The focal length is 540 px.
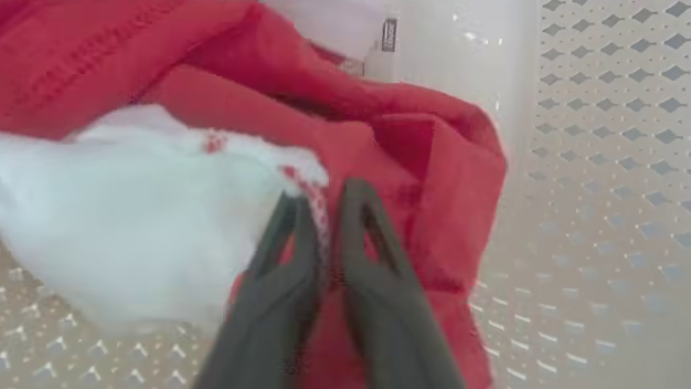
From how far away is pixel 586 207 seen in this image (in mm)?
199

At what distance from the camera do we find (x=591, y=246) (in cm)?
19.3

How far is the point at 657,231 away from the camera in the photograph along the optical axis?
179 mm

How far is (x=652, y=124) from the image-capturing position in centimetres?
18.2

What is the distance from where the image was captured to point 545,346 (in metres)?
0.18

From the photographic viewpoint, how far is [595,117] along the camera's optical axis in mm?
199

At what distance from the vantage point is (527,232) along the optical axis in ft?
0.70

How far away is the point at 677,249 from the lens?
0.567 ft

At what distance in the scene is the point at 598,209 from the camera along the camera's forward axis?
0.20 meters

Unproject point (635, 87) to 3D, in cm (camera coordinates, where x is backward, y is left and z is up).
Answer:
(-18.7, -10.2, 3.7)

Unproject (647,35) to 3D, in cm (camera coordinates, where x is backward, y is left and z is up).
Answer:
(-18.3, -10.5, 5.5)
